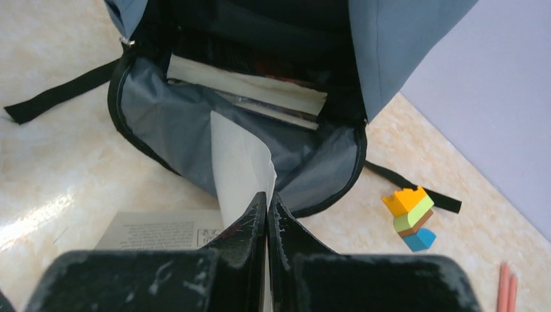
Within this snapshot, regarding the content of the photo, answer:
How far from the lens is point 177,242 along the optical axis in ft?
1.07

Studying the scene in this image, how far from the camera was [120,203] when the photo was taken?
32.4 cm

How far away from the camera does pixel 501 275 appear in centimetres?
49.7

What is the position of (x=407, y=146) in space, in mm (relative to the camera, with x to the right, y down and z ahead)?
(264, -23, 562)

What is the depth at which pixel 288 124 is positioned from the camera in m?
0.33

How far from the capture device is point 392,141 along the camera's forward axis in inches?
21.74

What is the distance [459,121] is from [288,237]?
64.3cm

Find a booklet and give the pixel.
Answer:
[239,159]

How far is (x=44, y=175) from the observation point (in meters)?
0.31

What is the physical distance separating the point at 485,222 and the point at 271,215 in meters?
0.62

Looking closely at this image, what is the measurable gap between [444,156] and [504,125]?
11.9cm

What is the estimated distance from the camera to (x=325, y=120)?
333mm

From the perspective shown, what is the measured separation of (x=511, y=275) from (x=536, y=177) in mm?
202

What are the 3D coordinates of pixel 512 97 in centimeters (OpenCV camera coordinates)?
(43.5, -11.2, 51.0)

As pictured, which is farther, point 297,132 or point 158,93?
point 297,132

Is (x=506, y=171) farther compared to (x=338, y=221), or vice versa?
(x=506, y=171)

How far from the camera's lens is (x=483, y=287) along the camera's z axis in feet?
1.55

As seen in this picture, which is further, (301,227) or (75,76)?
(75,76)
